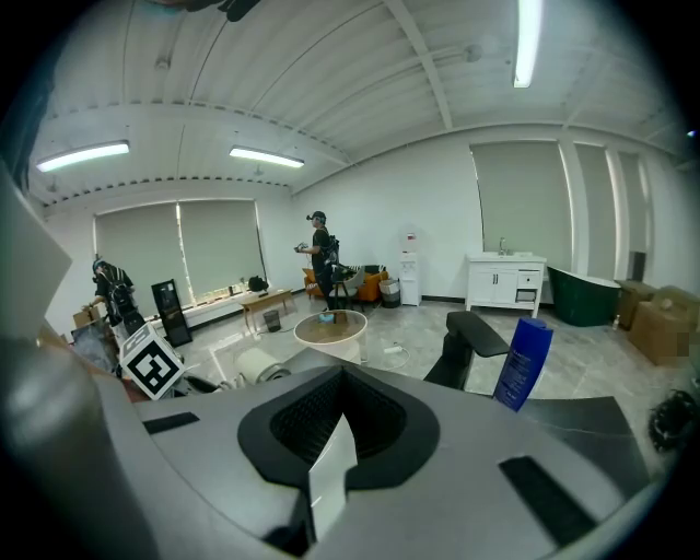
From where this photo was taken, how far away is the point at <369, 261>? No need to be exact. Reply in plain English.
Answer:
3.0m.
Work out how far the point at <339, 213> is from the camera's viewpoint. No need to be exact. Reply in plain English.
Answer:
Estimated at 3.1m.
Please give distance of the point at <233, 237> from the point at <315, 293>. No need to be exact. Reply in plain English.
Answer:
Somewhere around 2.0m.
How far does the point at <281, 154> lie from the point of view of this shot? No need to be exact. Reply in plain English.
Answer:
Looks like 1.8m.
How far does the camera sit from the point at <328, 322>? No need to be exact. Reply in plain English.
Answer:
About 1.4m from the camera.
Checking: how far is the point at <455, 247> from my camera right now? No need to be exact. Reply in plain English.
Answer:
Around 2.1m.
Give me the depth of the point at <315, 293>. No need to be exact. Reply in plain English.
Answer:
Its depth is about 3.2m.
What's the camera's distance to the point at <233, 237>? No need to be exact. Reply in plain English.
Answer:
Depth: 2.9m.
